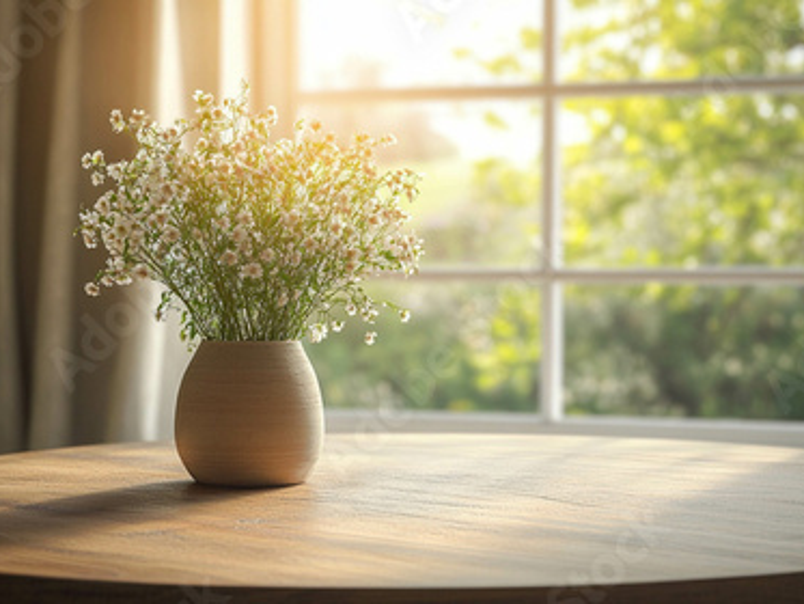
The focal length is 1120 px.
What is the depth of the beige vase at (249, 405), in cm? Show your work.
Endpoints: (174, 413), (324, 413)
Actual size ≈ 18.4 cm
Size in the image = 324 - 174 = 150 px
Depth = focal length * actual size / size in the image = 1120 * 18.4 / 150 = 137.4 cm
